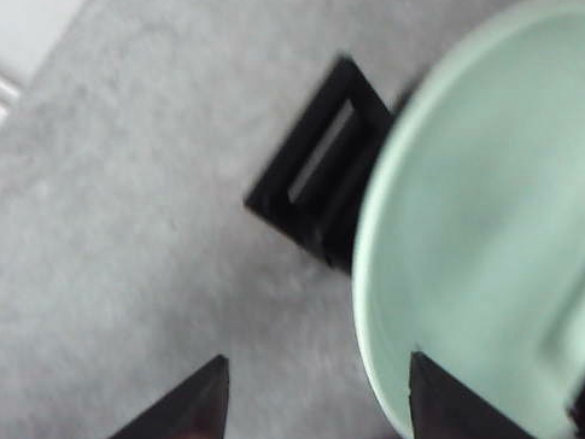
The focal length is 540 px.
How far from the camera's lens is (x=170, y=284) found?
46.2 centimetres

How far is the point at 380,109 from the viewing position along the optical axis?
1.230 feet

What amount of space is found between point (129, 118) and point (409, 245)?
429 millimetres

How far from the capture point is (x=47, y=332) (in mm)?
516

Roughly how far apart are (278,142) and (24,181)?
326 millimetres

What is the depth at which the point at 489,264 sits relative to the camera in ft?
0.786

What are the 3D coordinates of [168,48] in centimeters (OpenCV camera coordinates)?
(-12.8, -17.6, 57.7)

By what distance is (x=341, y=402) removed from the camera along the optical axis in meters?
0.352

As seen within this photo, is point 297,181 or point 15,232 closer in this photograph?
point 297,181

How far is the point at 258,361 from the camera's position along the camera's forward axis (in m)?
0.393

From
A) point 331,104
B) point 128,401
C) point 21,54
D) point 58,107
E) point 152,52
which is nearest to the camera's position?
point 331,104

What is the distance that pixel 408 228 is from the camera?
0.685 feet

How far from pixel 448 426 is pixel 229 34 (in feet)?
1.656

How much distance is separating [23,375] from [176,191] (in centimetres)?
22.3

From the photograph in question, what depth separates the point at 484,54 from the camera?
0.191 meters

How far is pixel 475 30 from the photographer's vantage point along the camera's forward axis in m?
0.401

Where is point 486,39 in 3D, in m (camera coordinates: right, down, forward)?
(0.065, -0.061, 0.184)

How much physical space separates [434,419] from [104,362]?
16.69 inches

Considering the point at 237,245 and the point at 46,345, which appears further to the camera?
the point at 46,345

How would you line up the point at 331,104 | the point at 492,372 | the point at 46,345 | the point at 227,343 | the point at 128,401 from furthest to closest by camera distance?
the point at 46,345 > the point at 128,401 > the point at 227,343 > the point at 331,104 > the point at 492,372

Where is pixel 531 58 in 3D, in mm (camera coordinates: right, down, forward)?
(93, -62, 211)

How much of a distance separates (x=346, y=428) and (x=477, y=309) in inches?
5.85

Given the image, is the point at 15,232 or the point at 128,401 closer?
the point at 128,401
